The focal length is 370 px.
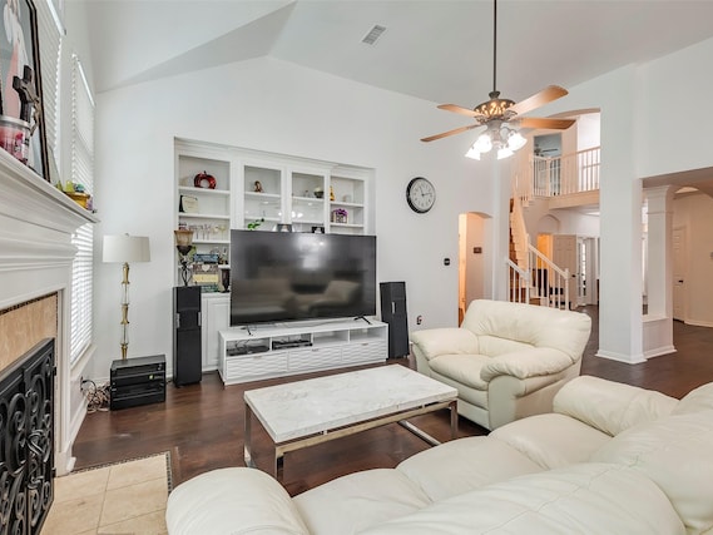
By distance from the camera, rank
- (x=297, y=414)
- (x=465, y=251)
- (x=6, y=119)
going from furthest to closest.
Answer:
(x=465, y=251) > (x=297, y=414) > (x=6, y=119)

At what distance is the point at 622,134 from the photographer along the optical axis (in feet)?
16.0

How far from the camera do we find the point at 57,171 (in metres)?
2.13

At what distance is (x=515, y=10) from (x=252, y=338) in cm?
415

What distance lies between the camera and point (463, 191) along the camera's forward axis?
5.80 meters

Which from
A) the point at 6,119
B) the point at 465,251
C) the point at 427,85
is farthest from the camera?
the point at 465,251

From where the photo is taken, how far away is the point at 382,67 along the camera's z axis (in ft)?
14.9

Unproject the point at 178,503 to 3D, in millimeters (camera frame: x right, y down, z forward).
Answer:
(-480, 634, 990)

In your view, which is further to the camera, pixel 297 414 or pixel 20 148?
pixel 297 414

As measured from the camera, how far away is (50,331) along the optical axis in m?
1.89

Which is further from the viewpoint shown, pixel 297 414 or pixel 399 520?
pixel 297 414

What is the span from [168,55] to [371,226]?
2.95 meters

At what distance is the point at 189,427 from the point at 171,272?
1.73 metres

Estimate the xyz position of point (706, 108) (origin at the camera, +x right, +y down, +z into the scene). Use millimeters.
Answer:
(3924, -1789, 4266)

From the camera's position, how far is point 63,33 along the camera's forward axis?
2.42 metres

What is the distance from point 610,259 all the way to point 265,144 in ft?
15.3

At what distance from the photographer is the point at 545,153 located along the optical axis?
11374 millimetres

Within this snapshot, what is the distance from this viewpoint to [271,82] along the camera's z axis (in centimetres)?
433

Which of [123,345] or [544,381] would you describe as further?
[123,345]

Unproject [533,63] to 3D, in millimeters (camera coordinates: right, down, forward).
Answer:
(2128, -2465, 4534)

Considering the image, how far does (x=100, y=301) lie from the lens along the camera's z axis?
11.6ft

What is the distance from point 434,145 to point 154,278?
414 cm

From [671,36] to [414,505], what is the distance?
5474mm
